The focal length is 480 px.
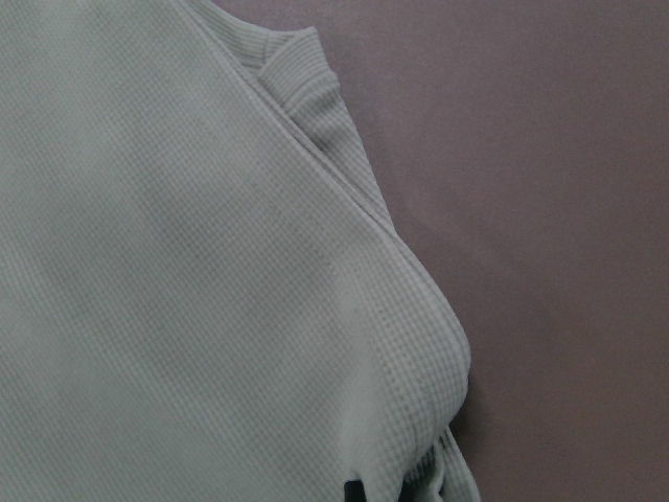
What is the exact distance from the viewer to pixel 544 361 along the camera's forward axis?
0.162 meters

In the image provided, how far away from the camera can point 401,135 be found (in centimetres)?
17.8

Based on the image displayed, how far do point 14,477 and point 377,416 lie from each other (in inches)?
5.51

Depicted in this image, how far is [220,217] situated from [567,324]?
0.127 m

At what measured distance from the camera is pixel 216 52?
0.610 ft

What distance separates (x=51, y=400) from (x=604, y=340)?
0.660 ft

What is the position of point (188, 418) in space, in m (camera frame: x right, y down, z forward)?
(-0.053, 0.061, 0.174)

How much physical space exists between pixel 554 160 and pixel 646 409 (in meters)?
0.088

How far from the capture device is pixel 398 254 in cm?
16.5

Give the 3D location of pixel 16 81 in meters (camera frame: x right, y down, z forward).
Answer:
(-0.132, -0.069, 0.198)

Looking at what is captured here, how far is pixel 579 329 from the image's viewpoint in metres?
0.162

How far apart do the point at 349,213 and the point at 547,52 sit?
9.4cm

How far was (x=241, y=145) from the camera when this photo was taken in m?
0.181

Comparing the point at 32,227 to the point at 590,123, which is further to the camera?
the point at 32,227

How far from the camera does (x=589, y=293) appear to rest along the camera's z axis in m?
0.163

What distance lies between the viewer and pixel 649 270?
162 millimetres

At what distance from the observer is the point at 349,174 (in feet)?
0.580

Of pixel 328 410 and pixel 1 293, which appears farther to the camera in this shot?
pixel 1 293

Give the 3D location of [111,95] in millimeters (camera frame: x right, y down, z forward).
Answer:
(-89, -61, 191)

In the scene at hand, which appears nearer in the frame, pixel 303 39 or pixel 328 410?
pixel 328 410

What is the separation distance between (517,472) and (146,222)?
0.519ft
